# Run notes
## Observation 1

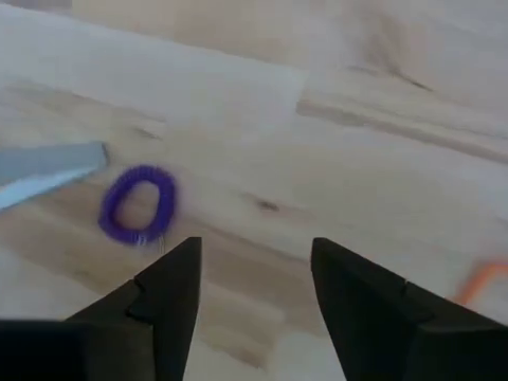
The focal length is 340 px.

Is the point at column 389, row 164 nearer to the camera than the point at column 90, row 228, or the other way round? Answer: the point at column 389, row 164
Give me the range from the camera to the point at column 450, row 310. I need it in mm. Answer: about 64 millimetres
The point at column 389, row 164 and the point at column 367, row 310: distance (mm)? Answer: about 116 millimetres
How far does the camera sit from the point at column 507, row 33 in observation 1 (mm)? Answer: about 154 millimetres
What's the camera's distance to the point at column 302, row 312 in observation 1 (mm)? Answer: about 200 millimetres
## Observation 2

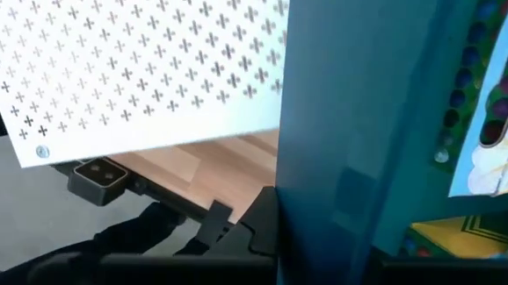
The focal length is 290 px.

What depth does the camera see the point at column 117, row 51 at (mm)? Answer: about 168 millimetres
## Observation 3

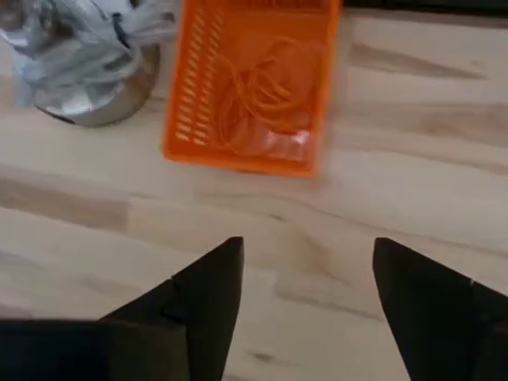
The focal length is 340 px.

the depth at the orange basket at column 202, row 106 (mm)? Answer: about 289 millimetres
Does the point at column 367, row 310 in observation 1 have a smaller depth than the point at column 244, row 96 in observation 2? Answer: yes
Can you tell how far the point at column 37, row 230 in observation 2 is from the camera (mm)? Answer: about 1283 millimetres
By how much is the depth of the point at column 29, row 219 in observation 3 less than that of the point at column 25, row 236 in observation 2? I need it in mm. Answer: 950 millimetres
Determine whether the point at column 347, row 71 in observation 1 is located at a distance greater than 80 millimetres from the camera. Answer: yes
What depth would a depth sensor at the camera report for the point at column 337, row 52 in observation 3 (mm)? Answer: about 281 millimetres
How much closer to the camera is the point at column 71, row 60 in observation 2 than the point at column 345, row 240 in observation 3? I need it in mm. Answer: 102 millimetres
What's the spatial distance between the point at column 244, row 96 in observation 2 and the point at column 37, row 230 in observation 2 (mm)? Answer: about 1561 millimetres
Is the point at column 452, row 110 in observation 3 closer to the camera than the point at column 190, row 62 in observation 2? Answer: no
